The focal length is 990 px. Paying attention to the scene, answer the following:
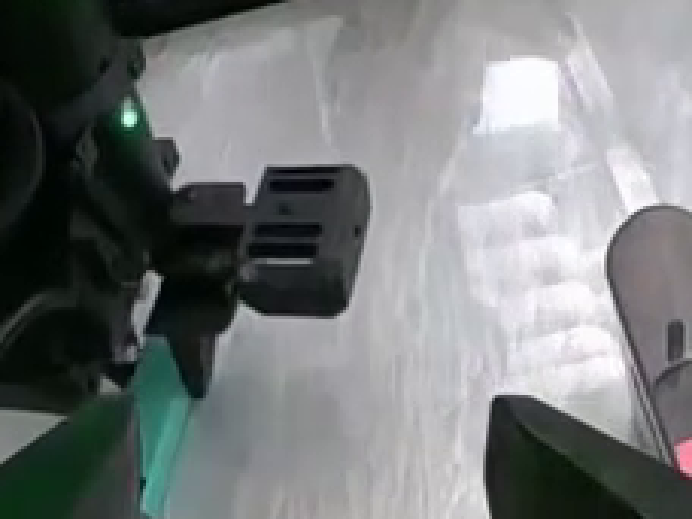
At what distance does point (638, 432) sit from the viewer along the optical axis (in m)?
0.353

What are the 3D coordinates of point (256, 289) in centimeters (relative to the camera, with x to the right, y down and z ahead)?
(-2.8, 0.9, 30.1)

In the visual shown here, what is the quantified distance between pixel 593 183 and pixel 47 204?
239 millimetres

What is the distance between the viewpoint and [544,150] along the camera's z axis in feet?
1.440

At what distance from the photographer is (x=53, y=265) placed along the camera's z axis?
0.874ft

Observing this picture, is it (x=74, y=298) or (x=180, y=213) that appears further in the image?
(x=180, y=213)

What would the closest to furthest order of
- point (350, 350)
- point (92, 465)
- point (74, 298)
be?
point (92, 465), point (74, 298), point (350, 350)

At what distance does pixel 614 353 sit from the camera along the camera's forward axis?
0.374m

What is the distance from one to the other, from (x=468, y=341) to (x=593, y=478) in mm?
307

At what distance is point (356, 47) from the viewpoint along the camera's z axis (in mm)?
504

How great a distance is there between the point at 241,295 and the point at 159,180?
4.6 centimetres

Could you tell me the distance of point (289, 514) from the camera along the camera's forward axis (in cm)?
36.0

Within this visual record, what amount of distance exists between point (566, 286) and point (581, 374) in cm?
3.9

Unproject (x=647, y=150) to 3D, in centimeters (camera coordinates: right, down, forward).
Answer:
(12.3, -4.5, 42.7)

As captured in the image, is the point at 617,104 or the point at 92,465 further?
the point at 617,104

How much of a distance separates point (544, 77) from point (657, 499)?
1.320 feet

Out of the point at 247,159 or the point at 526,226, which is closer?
the point at 526,226

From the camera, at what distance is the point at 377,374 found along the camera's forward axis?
0.388 meters

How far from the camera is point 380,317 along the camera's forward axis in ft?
1.323

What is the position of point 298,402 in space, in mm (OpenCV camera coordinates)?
(-19, 56, 387)

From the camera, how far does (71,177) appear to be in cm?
27.0

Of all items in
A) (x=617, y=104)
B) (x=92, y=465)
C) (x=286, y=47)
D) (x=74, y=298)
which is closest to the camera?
(x=92, y=465)

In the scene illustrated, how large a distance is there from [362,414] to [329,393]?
0.055 feet
